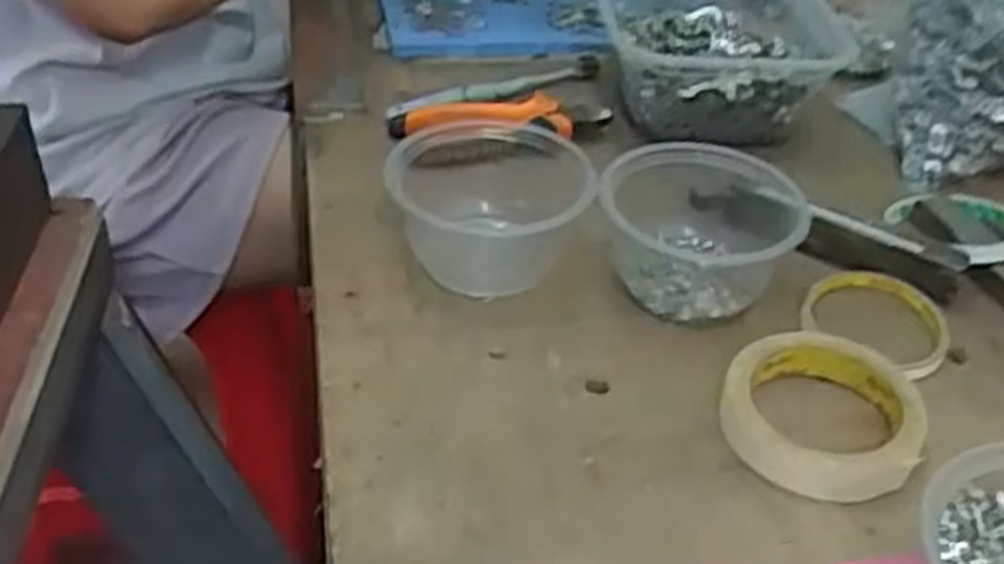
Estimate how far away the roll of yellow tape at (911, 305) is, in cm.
59.7
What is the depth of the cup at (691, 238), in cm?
60.8
